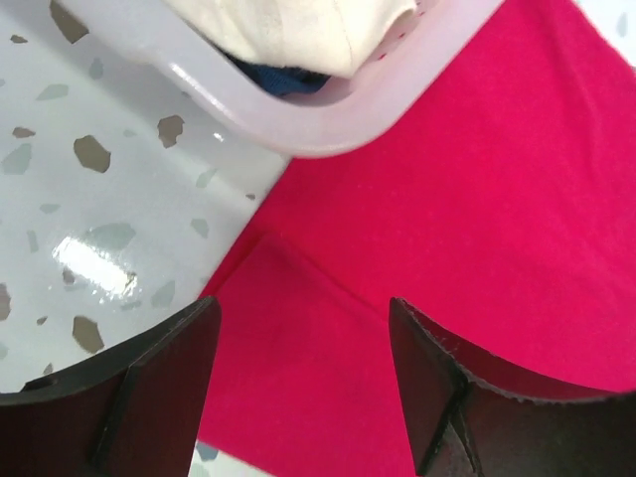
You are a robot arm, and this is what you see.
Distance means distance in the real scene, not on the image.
> Calculate the distance from point (87,379) to point (189,197).
14.0 centimetres.
> From where the camera sits, does point (301,179) lie nearer than point (87,379)? Write 1 for yes and 0 for no.
0
> When you look at this photo, can you tell me which of the two, point (189,197) or point (456,331), is positioned farther away from the camera that took it?
Point (456,331).
> How far is point (310,415) from me, looking through this camera?
23.2 centimetres.
> Camera-to-point (379,215) range?
22.8 centimetres.
> Guess how far point (386,182) is from the lens.
22.7 centimetres.
> I'd like to know the distance between point (310,415) and point (301,179).
14.0 centimetres.
